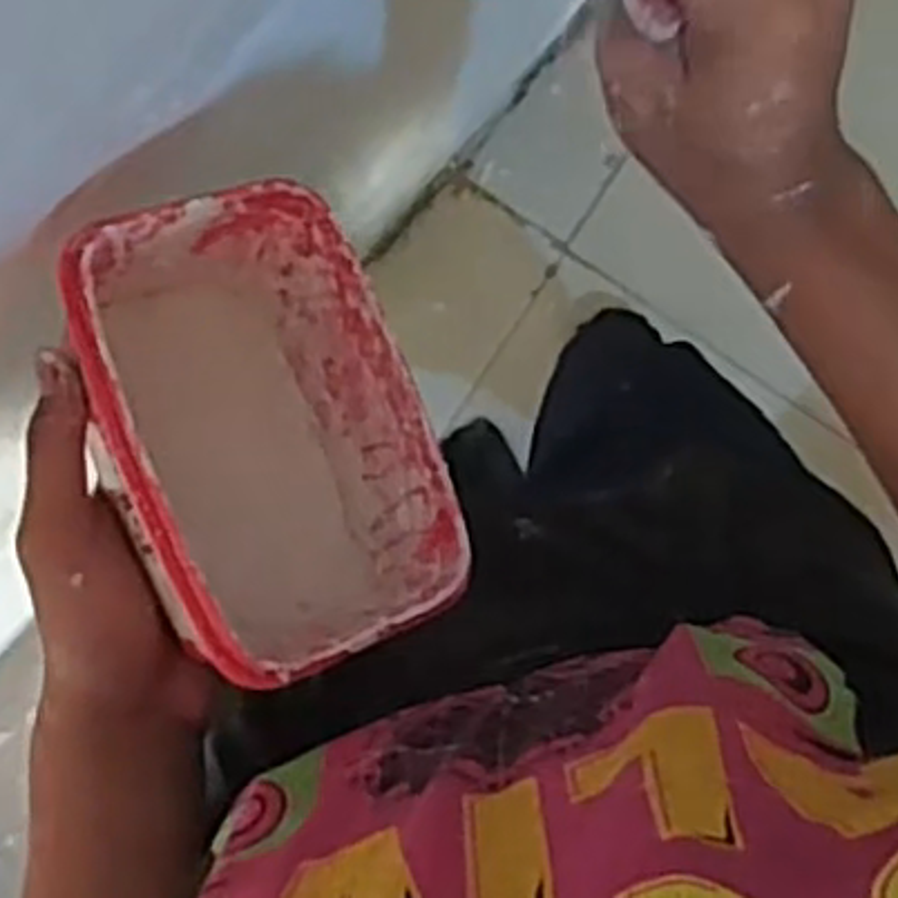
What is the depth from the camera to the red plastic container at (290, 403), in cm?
48.6
